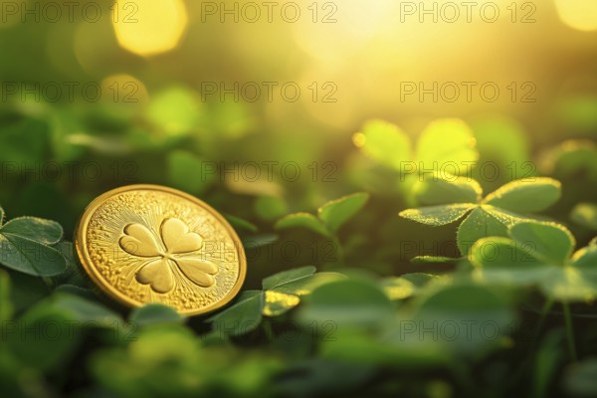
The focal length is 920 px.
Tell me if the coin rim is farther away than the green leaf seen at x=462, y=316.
yes

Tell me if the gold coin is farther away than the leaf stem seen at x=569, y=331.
yes

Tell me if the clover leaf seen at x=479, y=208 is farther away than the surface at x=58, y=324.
yes

